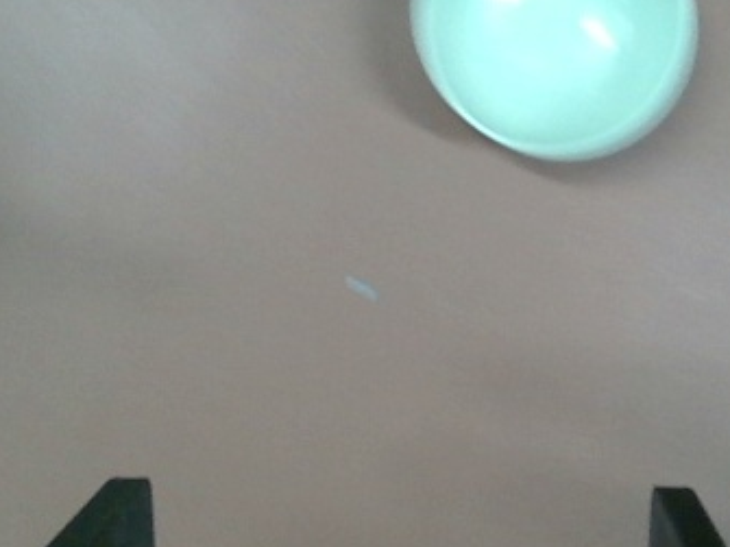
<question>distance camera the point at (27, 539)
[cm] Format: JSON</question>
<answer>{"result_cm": 48.3}</answer>
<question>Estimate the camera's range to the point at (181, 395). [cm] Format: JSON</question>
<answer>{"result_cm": 47.4}</answer>
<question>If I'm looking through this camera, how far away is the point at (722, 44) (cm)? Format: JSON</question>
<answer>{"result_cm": 44.4}</answer>
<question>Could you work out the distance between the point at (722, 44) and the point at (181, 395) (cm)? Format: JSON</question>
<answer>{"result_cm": 35.4}</answer>
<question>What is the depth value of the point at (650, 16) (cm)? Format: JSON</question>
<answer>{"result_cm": 41.4}</answer>
